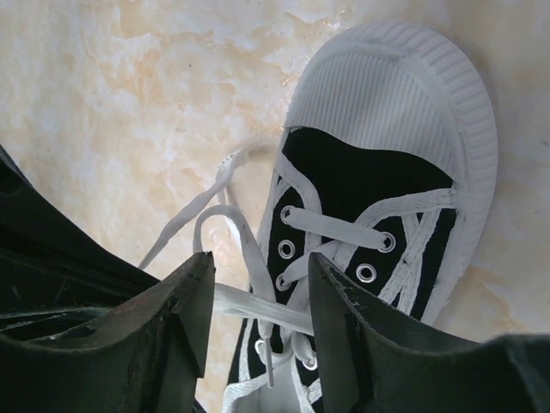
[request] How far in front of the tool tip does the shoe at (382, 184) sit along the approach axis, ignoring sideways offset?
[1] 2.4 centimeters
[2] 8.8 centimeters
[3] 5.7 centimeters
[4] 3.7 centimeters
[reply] [1] 2.4 centimeters
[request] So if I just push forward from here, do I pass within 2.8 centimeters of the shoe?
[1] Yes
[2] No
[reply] [2] No
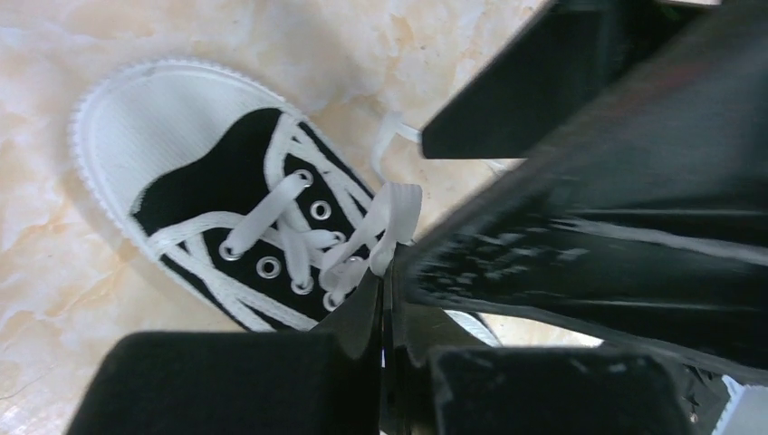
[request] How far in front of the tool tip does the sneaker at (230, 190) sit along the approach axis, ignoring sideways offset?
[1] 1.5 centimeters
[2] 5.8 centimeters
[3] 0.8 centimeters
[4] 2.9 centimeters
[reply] [4] 2.9 centimeters
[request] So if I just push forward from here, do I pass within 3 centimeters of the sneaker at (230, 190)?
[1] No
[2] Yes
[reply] [1] No
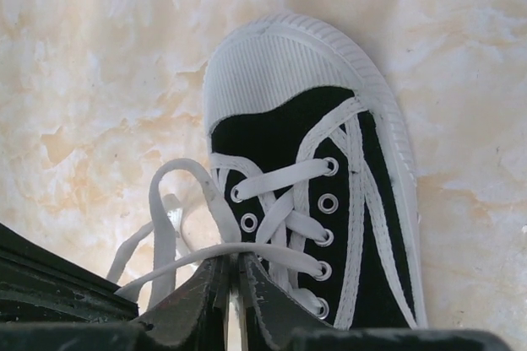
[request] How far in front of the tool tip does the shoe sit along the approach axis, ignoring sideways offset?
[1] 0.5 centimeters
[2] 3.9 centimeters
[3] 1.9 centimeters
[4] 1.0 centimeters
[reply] [2] 3.9 centimeters
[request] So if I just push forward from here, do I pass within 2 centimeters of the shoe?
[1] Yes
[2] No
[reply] [2] No
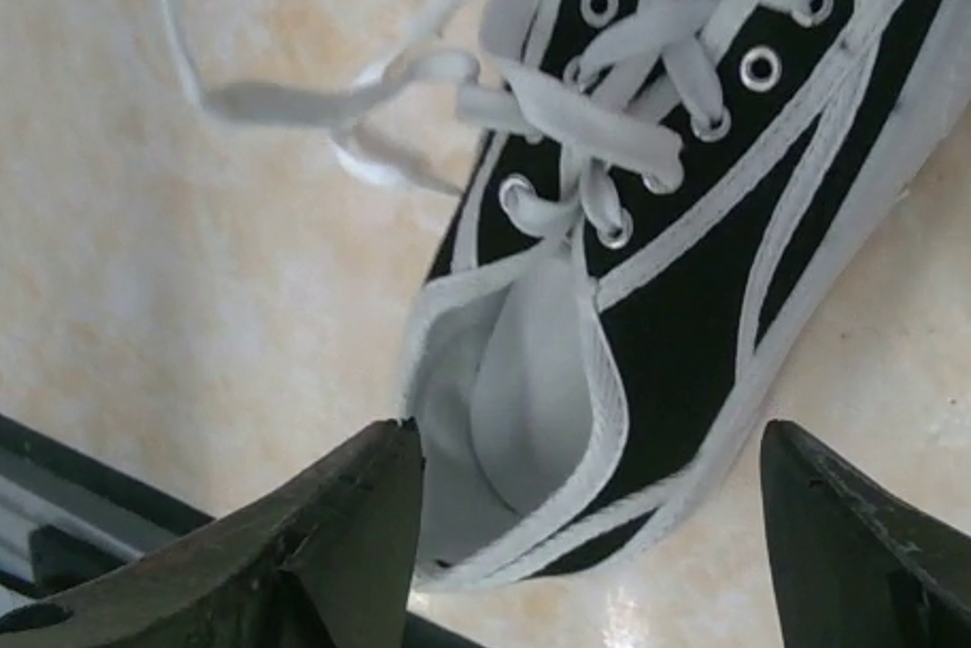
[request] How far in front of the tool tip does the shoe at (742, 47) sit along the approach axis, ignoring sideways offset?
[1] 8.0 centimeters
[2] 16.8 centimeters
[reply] [1] 8.0 centimeters
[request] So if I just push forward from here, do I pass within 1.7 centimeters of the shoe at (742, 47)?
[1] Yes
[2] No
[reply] [2] No
